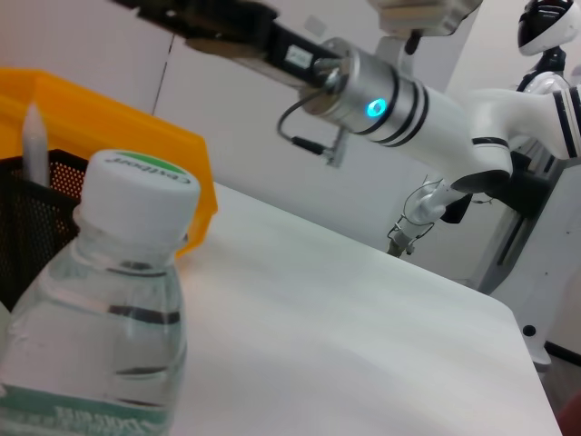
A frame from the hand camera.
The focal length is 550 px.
Query: I need the actual distance from the point at (153, 418) to the point at (409, 362), not the on-screen one.
Result: 37.6 centimetres
Query: Can you tell how far the point at (153, 418) is from the camera?
Result: 17.4 centimetres
Query: If you measured from the camera, would the point at (509, 242) or the point at (518, 355) be closer?
Result: the point at (518, 355)
Query: What is the depth value of the point at (168, 115)?
Result: 87.9 centimetres
Query: Where along the depth axis is the point at (268, 190), counting from the camera?
Result: 88.3 centimetres
Query: What's the z-distance of the point at (74, 302) from the camera?
Result: 15.8 centimetres
